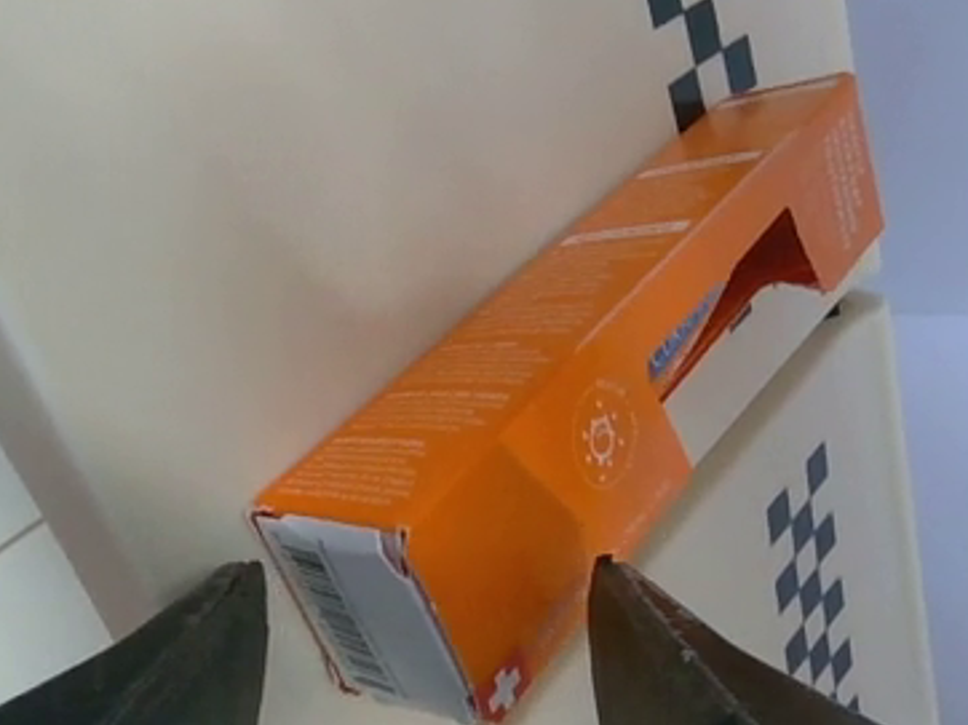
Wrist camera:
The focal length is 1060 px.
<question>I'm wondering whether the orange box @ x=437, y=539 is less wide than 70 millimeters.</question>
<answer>Yes.</answer>
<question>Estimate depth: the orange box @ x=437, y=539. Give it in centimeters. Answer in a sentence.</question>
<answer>Seen from the camera, the orange box @ x=437, y=539 lies at a depth of 13.6 centimeters.</answer>
